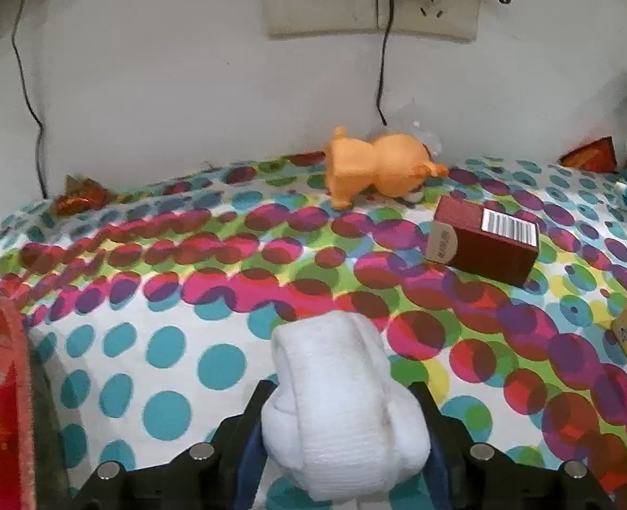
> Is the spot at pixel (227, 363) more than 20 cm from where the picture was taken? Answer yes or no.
no
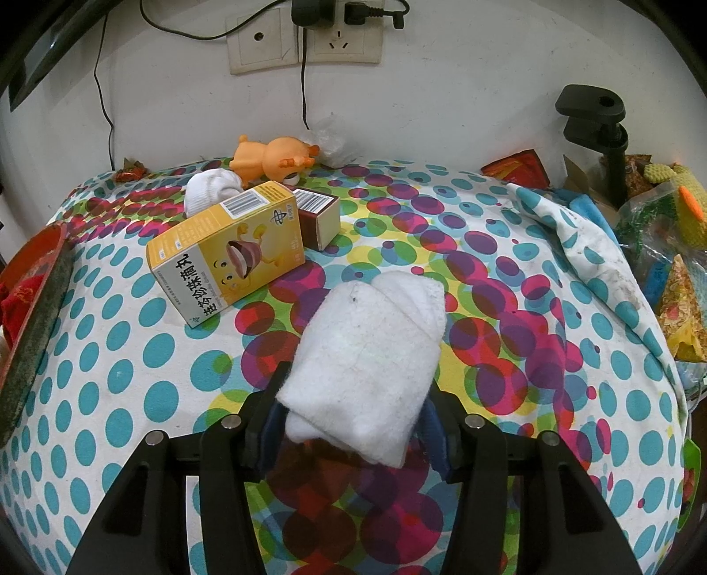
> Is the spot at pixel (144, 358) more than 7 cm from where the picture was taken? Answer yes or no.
yes
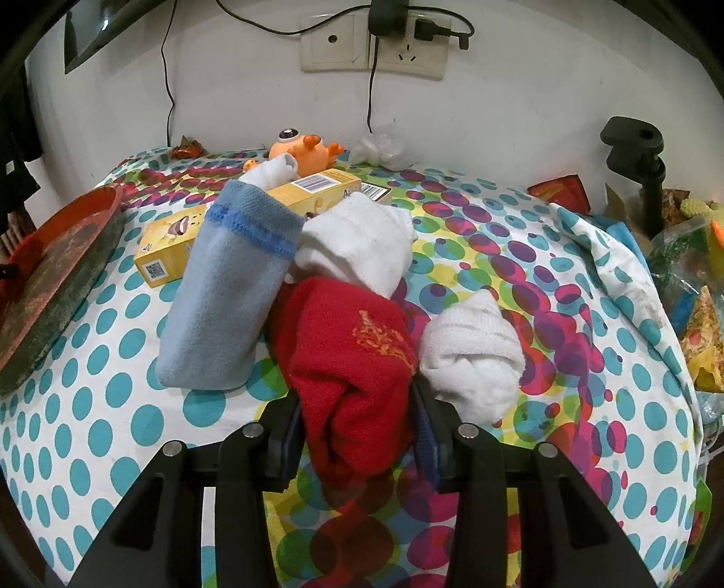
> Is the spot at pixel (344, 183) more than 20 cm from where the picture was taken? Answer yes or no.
no
